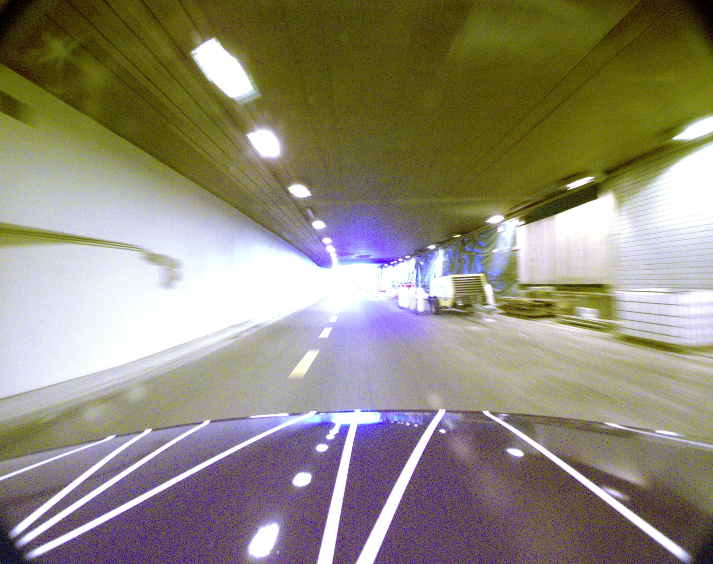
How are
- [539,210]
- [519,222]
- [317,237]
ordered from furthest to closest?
[317,237] > [519,222] > [539,210]

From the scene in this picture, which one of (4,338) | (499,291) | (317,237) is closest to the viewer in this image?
(4,338)

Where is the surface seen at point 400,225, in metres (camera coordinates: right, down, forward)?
(2.16, -2.99, 12.69)

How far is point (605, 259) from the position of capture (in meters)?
7.21

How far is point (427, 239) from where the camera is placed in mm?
17567

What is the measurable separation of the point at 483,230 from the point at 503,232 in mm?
1876

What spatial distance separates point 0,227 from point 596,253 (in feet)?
40.7

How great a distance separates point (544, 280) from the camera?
9566mm

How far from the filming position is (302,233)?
13402mm

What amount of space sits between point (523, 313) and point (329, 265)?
103ft

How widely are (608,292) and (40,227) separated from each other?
12.3 metres

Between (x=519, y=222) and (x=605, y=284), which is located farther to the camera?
(x=519, y=222)

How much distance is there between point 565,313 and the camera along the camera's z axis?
8.55 m

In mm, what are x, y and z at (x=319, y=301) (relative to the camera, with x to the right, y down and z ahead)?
(-3462, 1528, 22604)

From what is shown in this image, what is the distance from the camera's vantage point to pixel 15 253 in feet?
11.6

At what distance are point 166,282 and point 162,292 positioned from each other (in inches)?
11.3

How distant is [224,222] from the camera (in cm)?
849

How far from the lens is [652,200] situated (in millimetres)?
6098

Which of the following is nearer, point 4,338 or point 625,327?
point 4,338

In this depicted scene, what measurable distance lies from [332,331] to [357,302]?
38.9ft

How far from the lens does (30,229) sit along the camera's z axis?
3450 millimetres

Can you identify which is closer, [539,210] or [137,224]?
[137,224]

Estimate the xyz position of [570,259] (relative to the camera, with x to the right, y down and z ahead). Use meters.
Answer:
(7.09, -0.84, 8.35)
